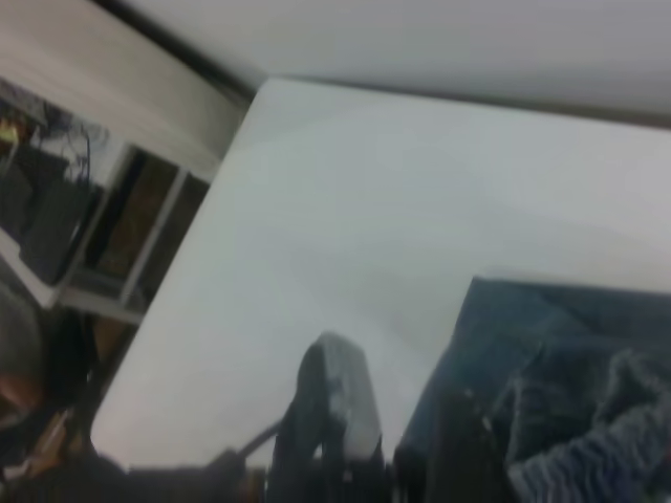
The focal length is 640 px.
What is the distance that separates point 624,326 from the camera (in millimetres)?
418

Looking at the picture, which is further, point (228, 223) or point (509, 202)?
point (228, 223)

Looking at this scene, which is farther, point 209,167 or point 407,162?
point 209,167

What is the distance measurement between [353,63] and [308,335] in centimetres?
29.6

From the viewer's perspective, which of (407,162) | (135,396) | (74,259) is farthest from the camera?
(74,259)

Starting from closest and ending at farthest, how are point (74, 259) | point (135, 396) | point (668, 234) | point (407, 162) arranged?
point (668, 234) → point (407, 162) → point (135, 396) → point (74, 259)

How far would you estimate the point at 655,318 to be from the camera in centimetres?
41.1

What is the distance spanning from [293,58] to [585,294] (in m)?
0.471

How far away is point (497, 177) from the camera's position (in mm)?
549

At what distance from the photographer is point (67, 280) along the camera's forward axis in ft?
4.997

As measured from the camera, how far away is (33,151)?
2.009 m

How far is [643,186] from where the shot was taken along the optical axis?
0.459 m

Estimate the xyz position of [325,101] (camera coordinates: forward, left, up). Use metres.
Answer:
(0.767, 0.005, 0.188)

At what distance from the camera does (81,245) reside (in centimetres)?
151.5

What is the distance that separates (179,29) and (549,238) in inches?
23.28

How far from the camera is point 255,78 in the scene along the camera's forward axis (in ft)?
3.071

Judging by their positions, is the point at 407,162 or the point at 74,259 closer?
the point at 407,162

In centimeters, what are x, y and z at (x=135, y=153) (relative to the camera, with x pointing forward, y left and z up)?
(150.1, 45.4, 24.2)

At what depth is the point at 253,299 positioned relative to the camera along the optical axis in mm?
741

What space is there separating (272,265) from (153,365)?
0.253 m

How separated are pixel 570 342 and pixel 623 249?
0.264 ft

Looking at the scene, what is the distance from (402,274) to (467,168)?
0.112 meters

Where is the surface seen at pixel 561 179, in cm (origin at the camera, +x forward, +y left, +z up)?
(50.7, -18.3, 6.1)
